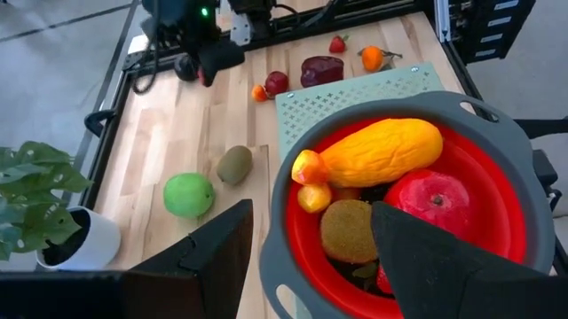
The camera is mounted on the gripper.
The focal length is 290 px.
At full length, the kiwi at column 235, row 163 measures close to 72mm.
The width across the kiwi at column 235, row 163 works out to 50mm.
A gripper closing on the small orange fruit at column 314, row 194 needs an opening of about 29mm.
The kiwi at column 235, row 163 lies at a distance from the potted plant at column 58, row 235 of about 259mm.
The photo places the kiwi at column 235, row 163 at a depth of 490mm.
